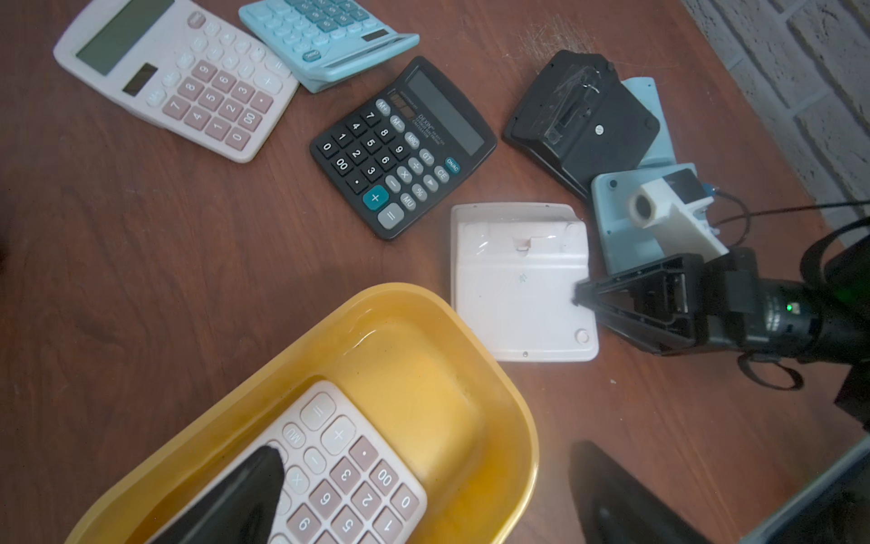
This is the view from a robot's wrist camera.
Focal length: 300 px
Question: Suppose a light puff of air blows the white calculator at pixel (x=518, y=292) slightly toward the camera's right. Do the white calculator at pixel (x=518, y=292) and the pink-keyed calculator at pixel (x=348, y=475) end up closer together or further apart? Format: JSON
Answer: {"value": "further apart"}

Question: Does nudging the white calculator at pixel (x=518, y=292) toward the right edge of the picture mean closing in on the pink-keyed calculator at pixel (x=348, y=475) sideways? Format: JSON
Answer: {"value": "no"}

